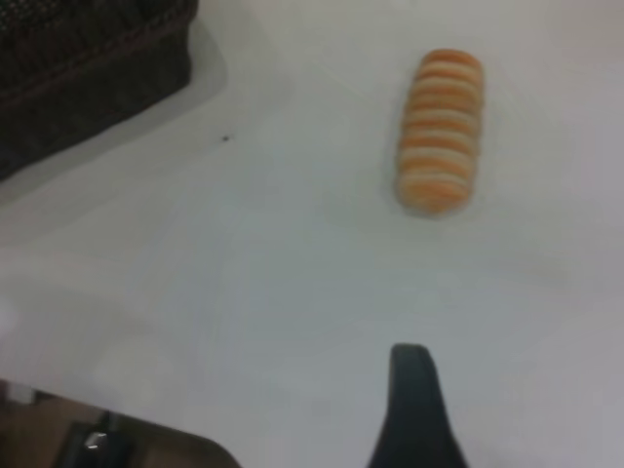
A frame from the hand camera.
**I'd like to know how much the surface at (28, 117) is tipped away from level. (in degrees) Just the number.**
82

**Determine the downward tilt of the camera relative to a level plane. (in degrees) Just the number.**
66

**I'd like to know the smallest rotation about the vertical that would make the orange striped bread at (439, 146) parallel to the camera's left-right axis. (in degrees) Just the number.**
81

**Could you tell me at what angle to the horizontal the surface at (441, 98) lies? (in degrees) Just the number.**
9

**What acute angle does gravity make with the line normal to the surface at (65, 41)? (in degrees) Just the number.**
15

